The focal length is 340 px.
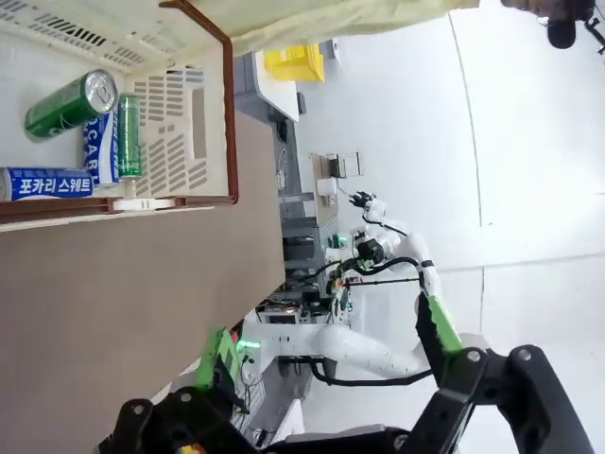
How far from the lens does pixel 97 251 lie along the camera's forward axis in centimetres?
44.5

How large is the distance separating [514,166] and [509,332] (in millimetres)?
2236

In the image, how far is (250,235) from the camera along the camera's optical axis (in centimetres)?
101.8

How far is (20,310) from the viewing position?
30.2 centimetres

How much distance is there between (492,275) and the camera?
4.05 m

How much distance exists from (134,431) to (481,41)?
5068 millimetres

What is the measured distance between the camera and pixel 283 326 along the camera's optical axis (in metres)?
1.16

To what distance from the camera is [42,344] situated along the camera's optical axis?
32.6cm

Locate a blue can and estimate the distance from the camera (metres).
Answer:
[47, 183], 0.307 metres

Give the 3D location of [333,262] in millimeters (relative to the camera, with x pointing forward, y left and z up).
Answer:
(2818, -244, -246)

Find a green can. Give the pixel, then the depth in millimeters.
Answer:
(71, 105), 283 millimeters

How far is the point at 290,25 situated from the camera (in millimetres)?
470

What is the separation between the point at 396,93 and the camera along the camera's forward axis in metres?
4.11

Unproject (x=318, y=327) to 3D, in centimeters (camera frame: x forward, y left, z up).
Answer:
(114.3, -4.9, -32.5)

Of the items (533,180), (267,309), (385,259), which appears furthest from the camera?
(533,180)

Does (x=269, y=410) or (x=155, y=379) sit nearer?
(x=155, y=379)

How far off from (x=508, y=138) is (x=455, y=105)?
82.6cm

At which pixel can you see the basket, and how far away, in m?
(229,123), 0.461 m

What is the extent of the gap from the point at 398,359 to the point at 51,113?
3.528ft

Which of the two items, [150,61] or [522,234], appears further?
[522,234]
